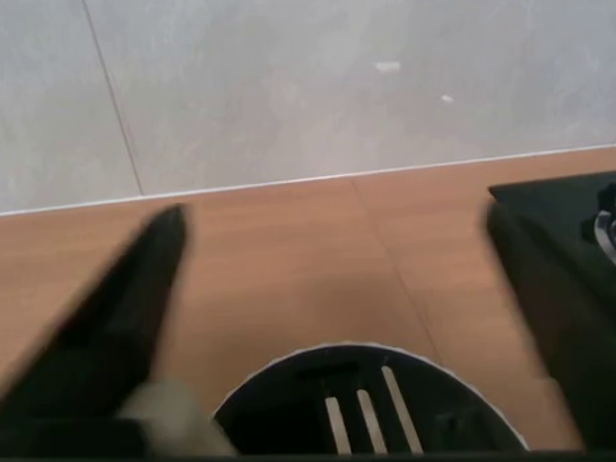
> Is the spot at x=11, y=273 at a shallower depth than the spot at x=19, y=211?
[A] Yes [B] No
A
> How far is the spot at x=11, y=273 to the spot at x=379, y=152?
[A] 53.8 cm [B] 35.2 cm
A
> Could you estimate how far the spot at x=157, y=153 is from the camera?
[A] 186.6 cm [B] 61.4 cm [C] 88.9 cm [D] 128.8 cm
B
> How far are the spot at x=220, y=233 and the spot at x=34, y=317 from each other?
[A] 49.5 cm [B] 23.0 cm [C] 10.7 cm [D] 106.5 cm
B
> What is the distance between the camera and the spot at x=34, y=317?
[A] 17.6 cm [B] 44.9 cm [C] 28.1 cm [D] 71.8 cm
B
